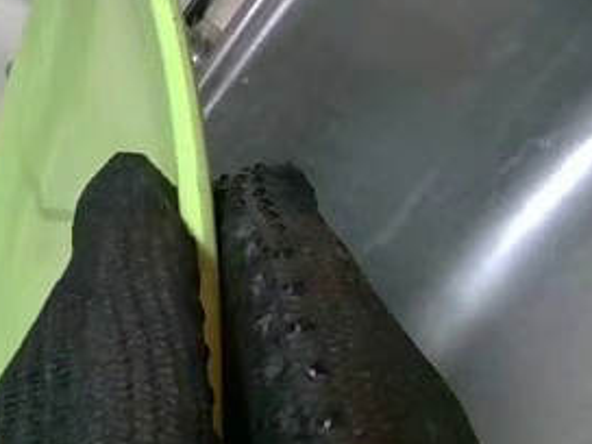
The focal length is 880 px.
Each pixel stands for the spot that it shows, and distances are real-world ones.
[INFO] the spot at pixel (247, 364) distance from the spot at pixel (44, 136): 16 cm
[INFO] the spot at pixel (44, 136) vs the spot at pixel (247, 364) depth delta: 15 cm
[INFO] the spot at pixel (327, 162) z-depth: 43 cm
[INFO] camera range to the spot at pixel (519, 342): 43 cm
[INFO] point-to-point distance the spot at pixel (577, 216)–the spot at pixel (327, 162): 12 cm
